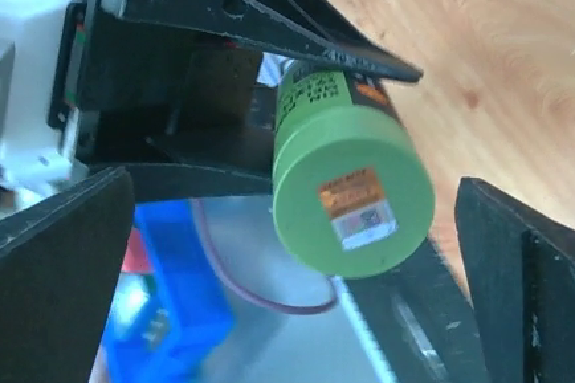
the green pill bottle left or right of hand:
right
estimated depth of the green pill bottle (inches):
7
